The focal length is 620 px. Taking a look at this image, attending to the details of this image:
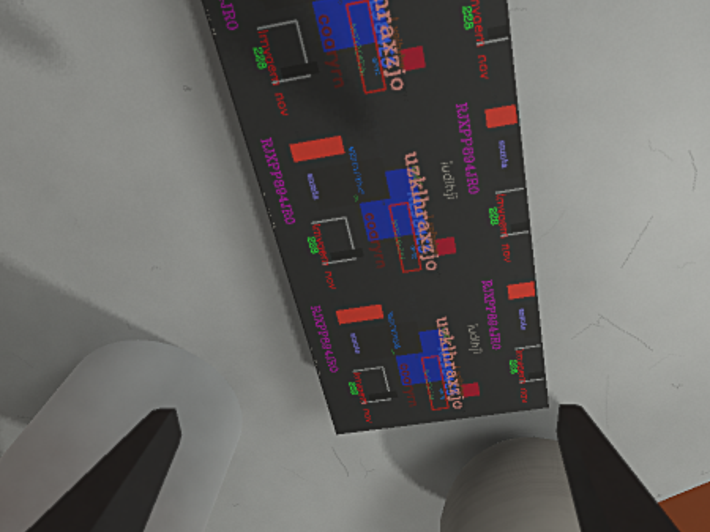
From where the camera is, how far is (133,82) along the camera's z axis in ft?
0.65

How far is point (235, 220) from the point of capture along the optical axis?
216mm

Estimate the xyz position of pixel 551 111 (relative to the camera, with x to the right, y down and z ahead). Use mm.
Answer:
(61, -48, 188)

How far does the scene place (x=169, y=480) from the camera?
19.9 centimetres

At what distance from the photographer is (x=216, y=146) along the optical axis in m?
0.20

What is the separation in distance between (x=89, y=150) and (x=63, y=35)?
35mm

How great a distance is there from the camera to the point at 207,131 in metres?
0.20

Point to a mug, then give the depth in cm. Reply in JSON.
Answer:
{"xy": [65, 455], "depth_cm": 19.0}

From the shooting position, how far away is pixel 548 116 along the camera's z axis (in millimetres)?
189

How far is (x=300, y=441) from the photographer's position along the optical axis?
0.26m

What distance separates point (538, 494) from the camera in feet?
0.65

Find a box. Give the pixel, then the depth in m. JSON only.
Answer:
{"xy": [382, 141], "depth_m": 0.169}

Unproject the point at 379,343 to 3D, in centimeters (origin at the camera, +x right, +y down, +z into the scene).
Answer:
(0.8, 2.5, 19.8)

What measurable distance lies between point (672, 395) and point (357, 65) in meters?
0.17
